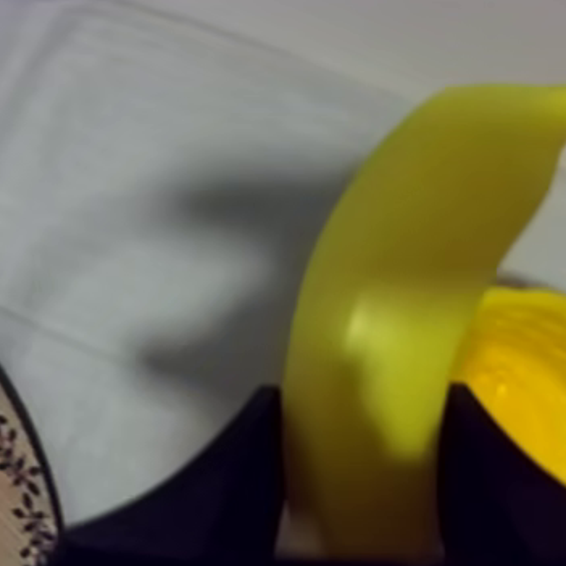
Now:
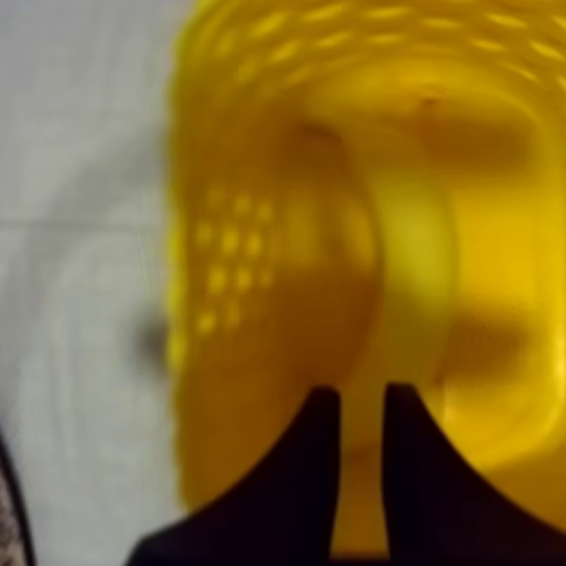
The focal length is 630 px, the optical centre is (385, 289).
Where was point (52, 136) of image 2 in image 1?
[182, 305]
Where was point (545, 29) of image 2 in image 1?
out of view
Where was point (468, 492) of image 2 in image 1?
on the gripper
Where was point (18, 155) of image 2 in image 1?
[147, 309]
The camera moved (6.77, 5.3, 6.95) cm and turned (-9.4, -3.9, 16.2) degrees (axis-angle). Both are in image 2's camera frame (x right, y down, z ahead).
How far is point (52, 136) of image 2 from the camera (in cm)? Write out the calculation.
In image 1: (182, 305)
Lens distortion: too large to triangulate
Depth ≈ 25.3 cm
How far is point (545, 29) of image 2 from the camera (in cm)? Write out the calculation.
In image 1: out of view, so can't triangulate
Depth ≈ 22.1 cm
